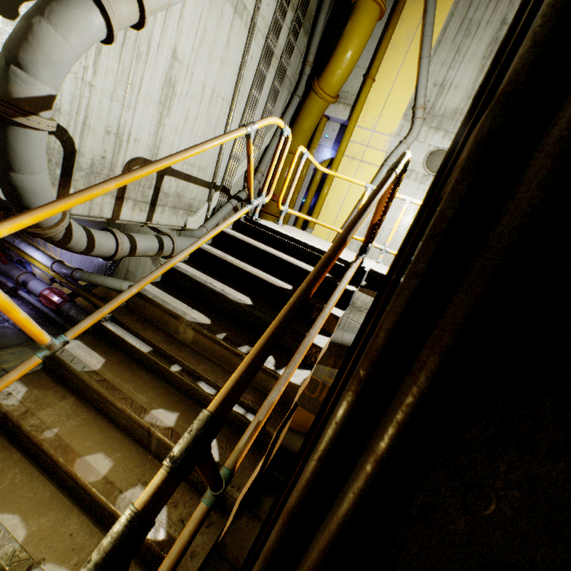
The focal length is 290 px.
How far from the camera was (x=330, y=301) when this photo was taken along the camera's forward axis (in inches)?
109

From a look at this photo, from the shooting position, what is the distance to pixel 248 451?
2178mm

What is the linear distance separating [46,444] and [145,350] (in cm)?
88

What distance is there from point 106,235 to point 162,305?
346cm

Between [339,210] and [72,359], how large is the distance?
8815mm

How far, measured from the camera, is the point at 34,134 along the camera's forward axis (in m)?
3.22

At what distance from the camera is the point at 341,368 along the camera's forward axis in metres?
3.66

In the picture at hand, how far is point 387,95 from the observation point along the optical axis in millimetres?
8844

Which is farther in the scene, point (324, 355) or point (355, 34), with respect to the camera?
point (324, 355)

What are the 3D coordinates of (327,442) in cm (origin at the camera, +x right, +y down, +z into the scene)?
(8, 30, 55)

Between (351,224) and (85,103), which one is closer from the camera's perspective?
(351,224)

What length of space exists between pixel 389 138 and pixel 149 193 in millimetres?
7277

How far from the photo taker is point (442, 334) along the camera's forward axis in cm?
40

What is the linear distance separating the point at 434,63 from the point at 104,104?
29.1ft

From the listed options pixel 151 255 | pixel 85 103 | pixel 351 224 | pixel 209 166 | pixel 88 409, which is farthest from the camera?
pixel 209 166

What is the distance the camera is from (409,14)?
840cm

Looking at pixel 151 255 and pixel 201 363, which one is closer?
pixel 201 363

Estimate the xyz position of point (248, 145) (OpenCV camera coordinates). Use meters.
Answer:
(-0.44, -1.65, 3.38)

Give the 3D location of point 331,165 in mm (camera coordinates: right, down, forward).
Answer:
(1504, -3927, 9344)

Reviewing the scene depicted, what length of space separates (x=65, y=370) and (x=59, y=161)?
3.89 metres

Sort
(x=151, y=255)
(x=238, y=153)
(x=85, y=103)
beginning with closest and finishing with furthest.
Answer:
1. (x=85, y=103)
2. (x=151, y=255)
3. (x=238, y=153)

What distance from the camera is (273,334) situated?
129 centimetres

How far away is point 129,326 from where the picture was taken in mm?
2695
